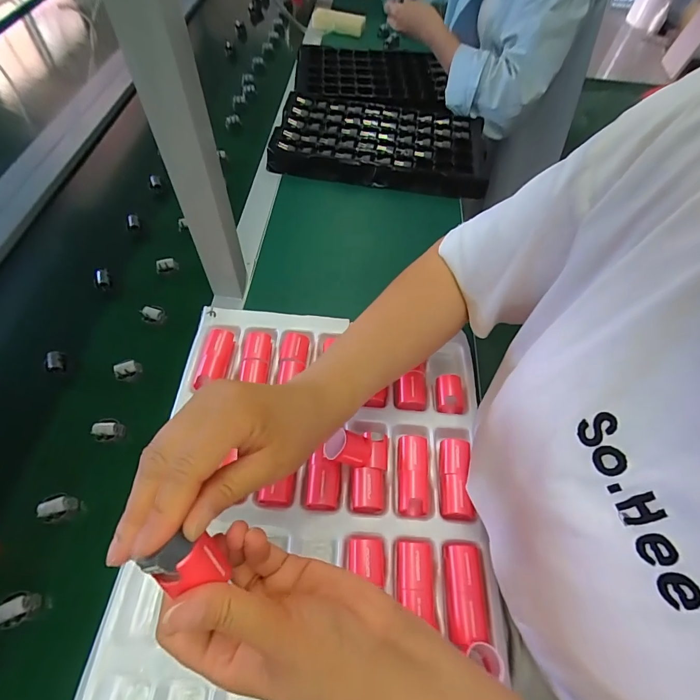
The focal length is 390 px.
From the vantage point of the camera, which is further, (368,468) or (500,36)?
(500,36)

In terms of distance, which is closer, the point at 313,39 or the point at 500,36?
the point at 500,36

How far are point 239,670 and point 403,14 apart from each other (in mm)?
1067

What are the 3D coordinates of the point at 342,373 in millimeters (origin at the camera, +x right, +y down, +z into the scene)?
(-6, 19, 310)

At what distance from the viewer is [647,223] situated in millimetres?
220

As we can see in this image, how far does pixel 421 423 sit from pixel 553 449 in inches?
7.48

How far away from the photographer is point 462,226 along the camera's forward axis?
38.2 cm

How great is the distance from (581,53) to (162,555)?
3.133 feet

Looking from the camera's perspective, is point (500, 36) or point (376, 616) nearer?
point (376, 616)

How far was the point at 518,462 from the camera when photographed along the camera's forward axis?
25.9cm

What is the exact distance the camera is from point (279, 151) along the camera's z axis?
0.633 metres

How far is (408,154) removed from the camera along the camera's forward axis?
657 mm

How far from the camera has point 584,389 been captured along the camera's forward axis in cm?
22.8

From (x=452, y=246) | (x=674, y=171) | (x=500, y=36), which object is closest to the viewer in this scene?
(x=674, y=171)

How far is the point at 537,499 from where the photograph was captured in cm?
24.2

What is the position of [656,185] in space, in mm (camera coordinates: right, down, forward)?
(169, -91, 217)

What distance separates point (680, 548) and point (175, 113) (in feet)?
1.379

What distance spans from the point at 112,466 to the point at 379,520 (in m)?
0.315

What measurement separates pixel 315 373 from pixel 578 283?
0.641 ft

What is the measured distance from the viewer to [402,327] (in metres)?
0.362

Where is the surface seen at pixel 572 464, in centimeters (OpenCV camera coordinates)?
(12.8, 6.6, 22.6)

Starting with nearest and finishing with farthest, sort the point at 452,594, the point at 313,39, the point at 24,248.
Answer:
1. the point at 452,594
2. the point at 24,248
3. the point at 313,39

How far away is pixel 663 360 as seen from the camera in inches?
7.93
